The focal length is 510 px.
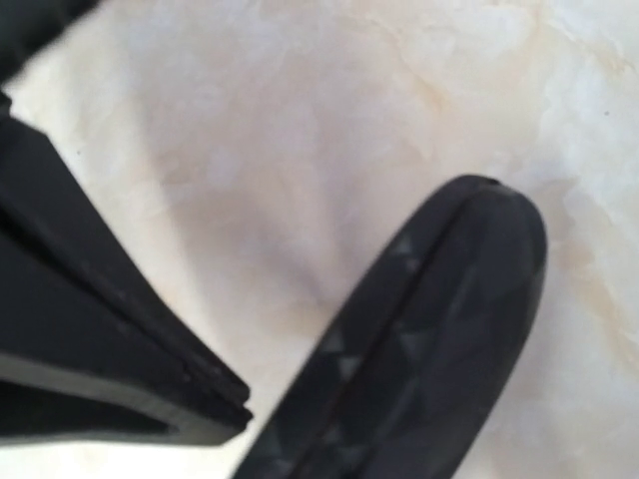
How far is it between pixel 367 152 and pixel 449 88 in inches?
1.59

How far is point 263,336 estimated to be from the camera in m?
0.174

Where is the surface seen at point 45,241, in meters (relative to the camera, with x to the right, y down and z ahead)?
(-0.046, 0.000, 0.081)

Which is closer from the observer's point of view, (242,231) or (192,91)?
(242,231)

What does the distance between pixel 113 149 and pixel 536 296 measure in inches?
6.93

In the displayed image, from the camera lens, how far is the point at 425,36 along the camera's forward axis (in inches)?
7.62

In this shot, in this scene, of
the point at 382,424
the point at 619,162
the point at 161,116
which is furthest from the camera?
the point at 161,116

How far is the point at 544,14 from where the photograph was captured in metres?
0.186

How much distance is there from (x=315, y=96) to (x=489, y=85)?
67mm

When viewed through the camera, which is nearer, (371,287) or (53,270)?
(53,270)

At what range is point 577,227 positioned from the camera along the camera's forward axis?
0.530ft

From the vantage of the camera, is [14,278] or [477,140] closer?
[14,278]

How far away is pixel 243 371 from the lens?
17.2 centimetres

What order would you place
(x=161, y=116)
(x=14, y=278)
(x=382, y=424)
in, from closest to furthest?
1. (x=14, y=278)
2. (x=382, y=424)
3. (x=161, y=116)

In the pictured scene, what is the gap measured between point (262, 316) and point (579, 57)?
15.5 centimetres

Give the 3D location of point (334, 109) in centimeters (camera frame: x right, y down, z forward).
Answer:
(0.8, -5.0, 19.3)

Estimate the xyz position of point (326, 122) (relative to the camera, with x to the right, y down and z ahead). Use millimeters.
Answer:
(5, -45, 192)

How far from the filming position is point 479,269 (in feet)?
0.358

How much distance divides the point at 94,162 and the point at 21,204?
144mm

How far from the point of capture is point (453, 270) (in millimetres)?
109

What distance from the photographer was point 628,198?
160 mm

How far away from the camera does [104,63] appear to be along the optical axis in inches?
8.90

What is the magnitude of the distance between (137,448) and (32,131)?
130 millimetres
